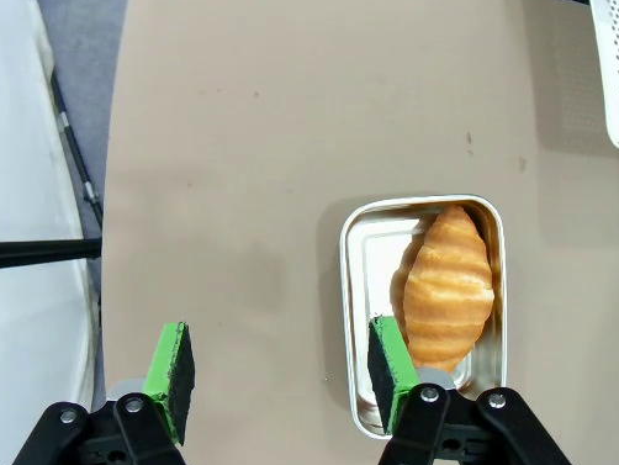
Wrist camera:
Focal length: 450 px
The range from the camera to the surface at (112, 193) is 0.363 m.
The range from the camera to the roll near (448, 284) is 0.310 m.
The range from the camera to the surface at (358, 132) is 0.371 m.
The range from the camera to the surface at (10, 227) is 0.880 m.
The range from the camera to the surface at (221, 194) is 0.367 m.
The range from the camera to the surface at (374, 17) is 0.372 m.
Judging by eye, the surface at (295, 456) is 0.371 m from the camera.
